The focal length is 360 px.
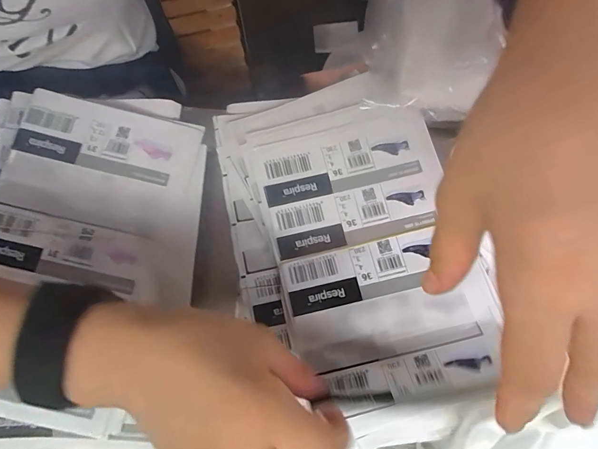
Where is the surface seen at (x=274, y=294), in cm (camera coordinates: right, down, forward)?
(-1.9, 5.6, 28.7)

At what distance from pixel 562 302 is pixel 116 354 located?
0.185 metres

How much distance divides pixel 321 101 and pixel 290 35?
1.083 m

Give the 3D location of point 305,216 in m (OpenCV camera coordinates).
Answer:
(0.006, -0.006, 0.289)

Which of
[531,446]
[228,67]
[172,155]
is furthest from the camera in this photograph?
[228,67]

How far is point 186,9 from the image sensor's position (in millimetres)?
573

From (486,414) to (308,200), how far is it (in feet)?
0.643

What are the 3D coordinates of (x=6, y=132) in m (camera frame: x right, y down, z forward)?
(-0.240, -0.075, 0.301)

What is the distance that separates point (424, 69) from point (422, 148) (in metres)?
0.070

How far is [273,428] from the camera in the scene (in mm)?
156

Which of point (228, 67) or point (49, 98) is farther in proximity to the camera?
point (228, 67)

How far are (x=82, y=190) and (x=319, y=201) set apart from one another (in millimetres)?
185

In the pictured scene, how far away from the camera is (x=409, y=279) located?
0.271 metres

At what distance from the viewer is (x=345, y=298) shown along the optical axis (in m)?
0.270

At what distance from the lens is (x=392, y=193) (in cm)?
28.9

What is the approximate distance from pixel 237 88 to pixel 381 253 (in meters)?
0.396

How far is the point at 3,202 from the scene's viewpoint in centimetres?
28.0

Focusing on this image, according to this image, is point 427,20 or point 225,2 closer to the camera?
point 427,20

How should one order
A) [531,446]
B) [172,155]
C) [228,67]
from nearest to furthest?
[531,446], [172,155], [228,67]

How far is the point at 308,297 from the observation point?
0.272 m

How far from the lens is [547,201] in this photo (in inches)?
4.41

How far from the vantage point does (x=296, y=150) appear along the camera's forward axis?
11.88 inches
